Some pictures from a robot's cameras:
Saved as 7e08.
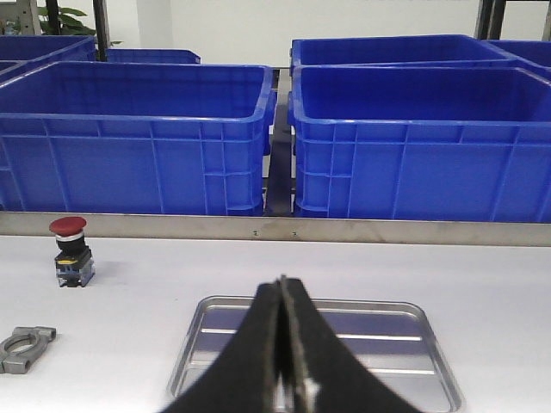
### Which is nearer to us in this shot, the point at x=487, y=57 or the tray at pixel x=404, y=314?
tray at pixel x=404, y=314

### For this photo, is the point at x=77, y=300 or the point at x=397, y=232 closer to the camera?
point at x=77, y=300

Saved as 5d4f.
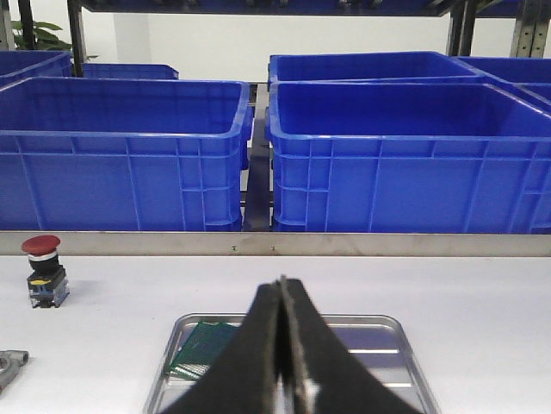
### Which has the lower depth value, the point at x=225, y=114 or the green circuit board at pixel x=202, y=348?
green circuit board at pixel x=202, y=348

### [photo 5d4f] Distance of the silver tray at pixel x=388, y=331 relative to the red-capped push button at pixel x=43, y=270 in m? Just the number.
0.38

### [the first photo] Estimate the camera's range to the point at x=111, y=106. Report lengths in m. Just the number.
0.85

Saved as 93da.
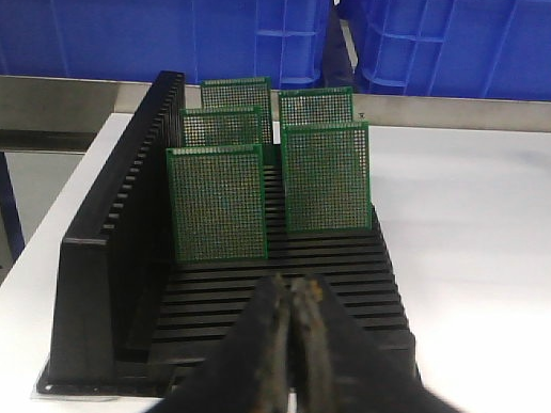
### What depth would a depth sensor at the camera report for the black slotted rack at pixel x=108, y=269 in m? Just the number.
0.25

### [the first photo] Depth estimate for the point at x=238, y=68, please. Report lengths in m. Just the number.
0.81

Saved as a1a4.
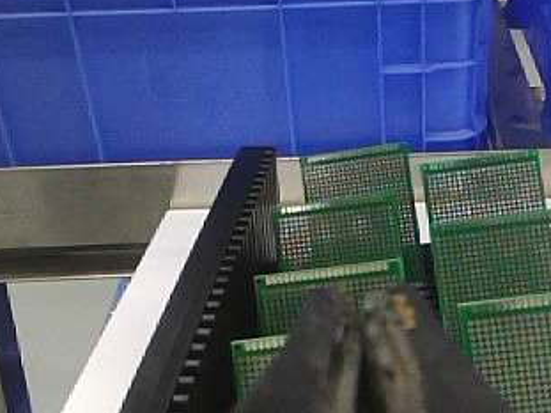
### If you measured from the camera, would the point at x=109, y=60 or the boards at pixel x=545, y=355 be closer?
boards at pixel x=545, y=355

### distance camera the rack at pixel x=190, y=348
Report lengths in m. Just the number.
0.31

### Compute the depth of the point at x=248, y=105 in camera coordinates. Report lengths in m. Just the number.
0.60

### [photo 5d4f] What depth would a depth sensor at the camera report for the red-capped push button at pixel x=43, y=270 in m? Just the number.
0.47

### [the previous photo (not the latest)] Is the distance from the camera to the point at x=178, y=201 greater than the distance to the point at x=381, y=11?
No.

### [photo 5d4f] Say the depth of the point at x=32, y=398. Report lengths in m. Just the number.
0.36

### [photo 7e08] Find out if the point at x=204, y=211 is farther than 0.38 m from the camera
Yes.

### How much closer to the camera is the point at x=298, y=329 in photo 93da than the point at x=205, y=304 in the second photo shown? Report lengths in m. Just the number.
0.39

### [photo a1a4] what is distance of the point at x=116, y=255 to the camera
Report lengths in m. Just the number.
0.67

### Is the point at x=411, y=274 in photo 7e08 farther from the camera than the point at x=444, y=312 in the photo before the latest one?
Yes.

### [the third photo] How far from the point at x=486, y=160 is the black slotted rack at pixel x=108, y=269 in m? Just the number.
0.43

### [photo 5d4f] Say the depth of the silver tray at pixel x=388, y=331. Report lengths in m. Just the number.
0.45

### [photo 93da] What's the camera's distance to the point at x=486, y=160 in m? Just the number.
0.55

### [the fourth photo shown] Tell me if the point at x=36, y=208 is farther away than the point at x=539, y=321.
Yes.

